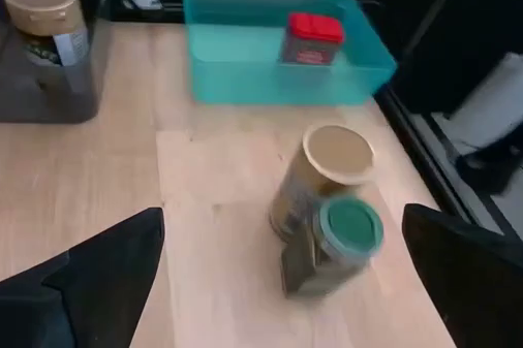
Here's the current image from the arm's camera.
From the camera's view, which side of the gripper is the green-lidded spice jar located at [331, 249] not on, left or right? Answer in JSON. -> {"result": "left"}
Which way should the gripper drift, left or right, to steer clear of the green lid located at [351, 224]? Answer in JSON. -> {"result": "left"}
